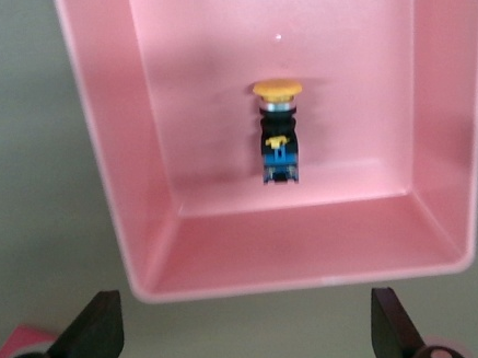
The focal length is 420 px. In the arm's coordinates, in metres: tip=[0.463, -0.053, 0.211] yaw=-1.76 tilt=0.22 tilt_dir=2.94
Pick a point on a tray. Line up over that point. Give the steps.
Tray: at (125, 128)
Where the gripper would land: (259, 140)
Gap right in the image ≈ -0.096 m
Gap up in the image ≈ 0.019 m
Image right, in the arm's axes = (cos(yaw), sin(yaw)) = (cos(-1.76), sin(-1.76)) = (-0.188, -0.982)
Image up, in the arm's axes = (-sin(yaw), cos(yaw)) = (0.982, -0.188)
Move = gap right × image right + gap up × image up = -0.096 × (-0.188, -0.982) + 0.019 × (0.982, -0.188) = (0.037, 0.091) m
Target = tip + move = (0.463, -0.053) + (0.037, 0.091) = (0.500, 0.038) m
Length of the move = √(0.037² + 0.091²) = 0.098 m
Already lined up (within 0.02 m)? 0.098 ≥ 0.02, so no
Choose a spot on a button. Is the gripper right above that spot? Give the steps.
Button: at (275, 133)
Where the gripper would land: (259, 140)
Gap right in the image ≈ 0.012 m
Gap up in the image ≈ 0.006 m
Image right, in the arm's axes = (cos(yaw), sin(yaw)) = (cos(-1.76), sin(-1.76)) = (-0.188, -0.982)
Image up, in the arm's axes = (-sin(yaw), cos(yaw)) = (0.982, -0.188)
Move = gap right × image right + gap up × image up = 0.012 × (-0.188, -0.982) + 0.006 × (0.982, -0.188) = (0.004, -0.013) m
Target = tip + move = (0.463, -0.053) + (0.004, -0.013) = (0.467, -0.066) m
Length of the move = √(0.004² + (-0.013)²) = 0.014 m
Lined up (within 0.02 m)? 0.014 < 0.02, so yes
